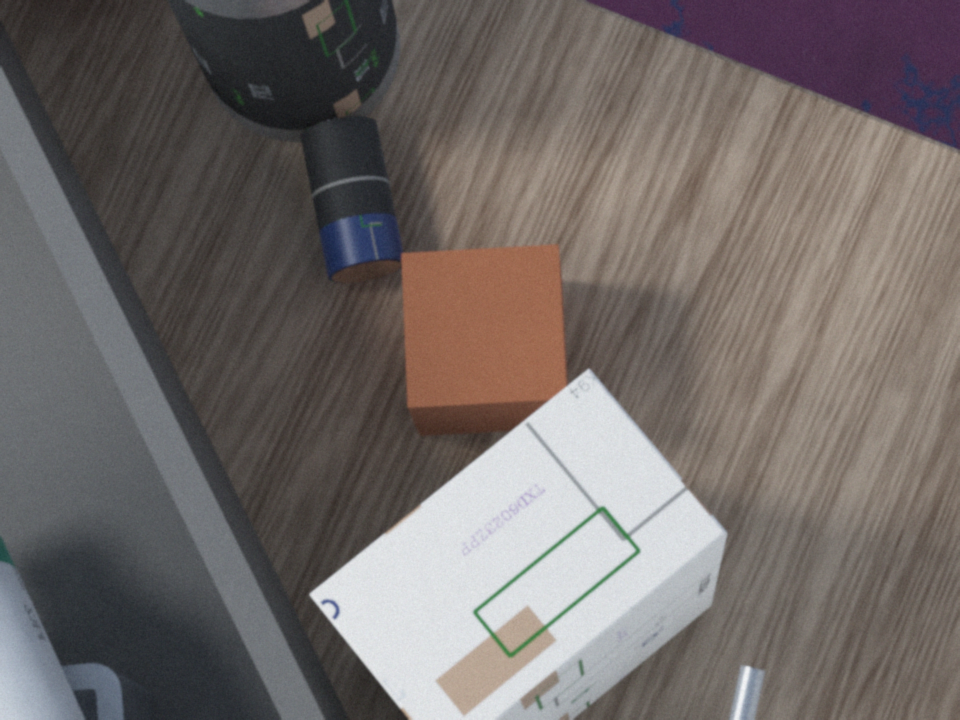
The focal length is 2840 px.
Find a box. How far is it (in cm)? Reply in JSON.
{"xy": [532, 571], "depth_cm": 76.1}
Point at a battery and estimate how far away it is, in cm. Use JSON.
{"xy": [352, 199], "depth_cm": 92.7}
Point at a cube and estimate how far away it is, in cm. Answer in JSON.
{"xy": [482, 337], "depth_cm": 89.1}
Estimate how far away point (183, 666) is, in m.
0.922
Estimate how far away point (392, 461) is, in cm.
93.5
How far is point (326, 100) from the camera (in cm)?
92.1
